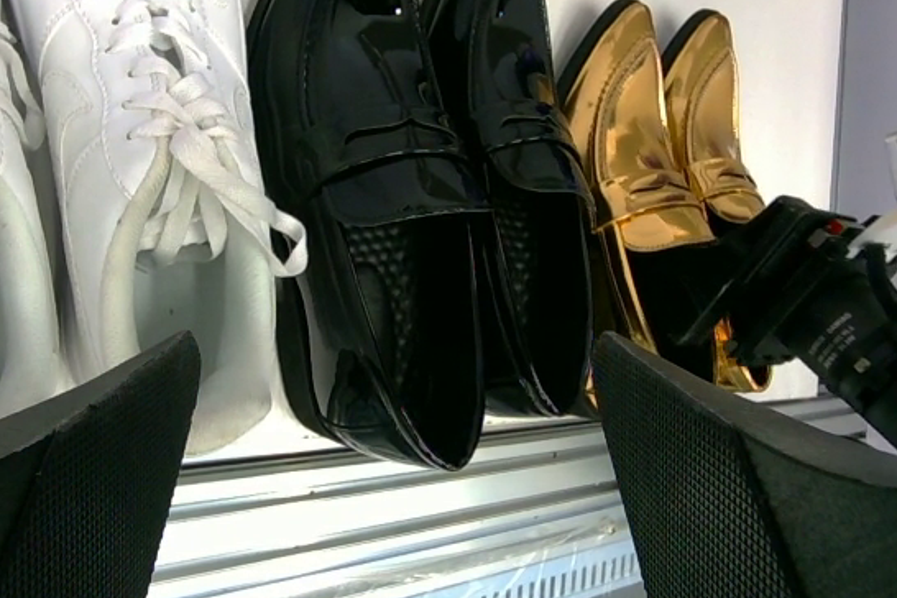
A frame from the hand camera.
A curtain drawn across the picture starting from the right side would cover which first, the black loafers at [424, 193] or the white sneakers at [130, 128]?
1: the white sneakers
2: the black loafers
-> 2
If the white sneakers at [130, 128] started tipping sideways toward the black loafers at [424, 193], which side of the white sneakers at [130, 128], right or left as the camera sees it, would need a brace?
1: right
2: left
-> 1
